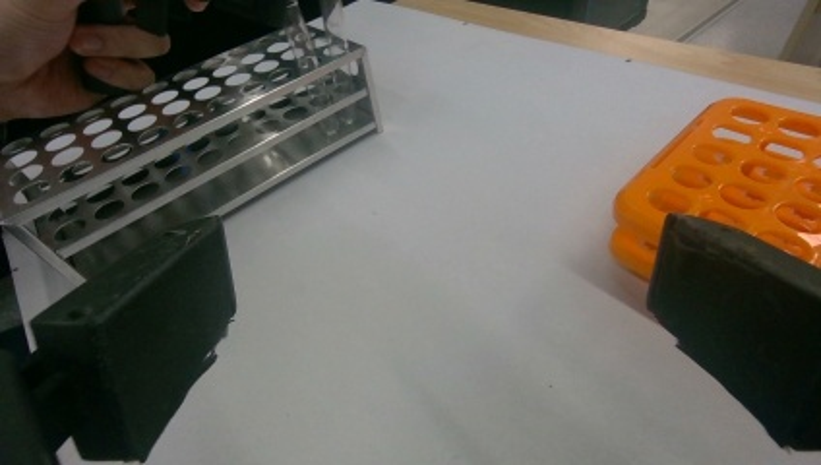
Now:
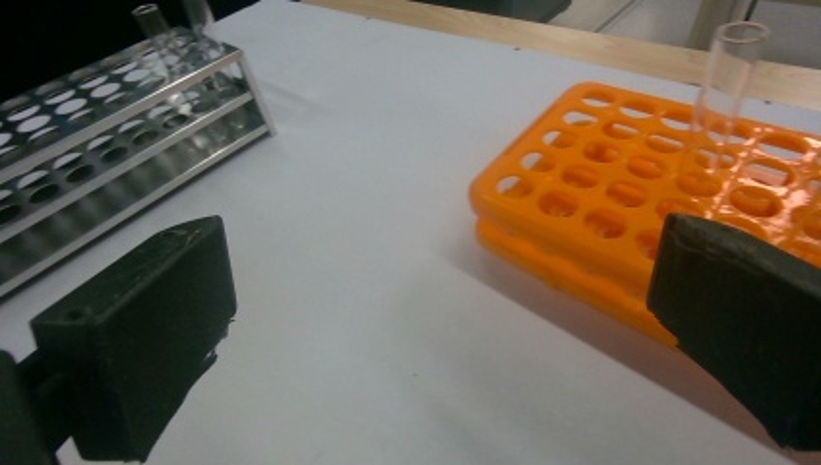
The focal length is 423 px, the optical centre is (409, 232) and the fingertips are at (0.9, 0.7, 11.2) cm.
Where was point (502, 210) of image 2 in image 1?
[651, 222]
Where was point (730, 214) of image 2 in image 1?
out of view
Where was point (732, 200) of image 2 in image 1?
out of view
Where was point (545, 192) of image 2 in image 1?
[703, 209]
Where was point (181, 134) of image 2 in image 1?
[298, 127]
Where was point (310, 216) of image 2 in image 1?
[425, 215]
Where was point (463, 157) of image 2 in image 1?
[581, 167]
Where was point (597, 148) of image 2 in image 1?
[758, 167]
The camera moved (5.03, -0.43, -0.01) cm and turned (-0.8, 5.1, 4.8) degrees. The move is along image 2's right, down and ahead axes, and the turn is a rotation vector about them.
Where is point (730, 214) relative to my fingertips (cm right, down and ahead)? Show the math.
In image 1: out of view, so can't triangulate
Depth by eye: about 17.6 cm
Right of the camera: about 13.5 cm
Down from the camera: about -0.8 cm
Offset = (right, down, depth) - fingertips = (13.5, -0.8, 17.6) - (0.9, 0.7, 11.2) = (12.6, -1.5, 6.4) cm
Would closing now pinch that exact spot? no
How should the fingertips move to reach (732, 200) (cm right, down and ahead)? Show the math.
In image 1: out of view, so can't triangulate
Depth by eye: about 18.1 cm
Right of the camera: about 14.0 cm
Down from the camera: about -1.4 cm
Offset = (right, down, depth) - fingertips = (14.0, -1.4, 18.1) - (0.9, 0.7, 11.2) = (13.1, -2.1, 6.9) cm
Would closing now pinch that exact spot? no
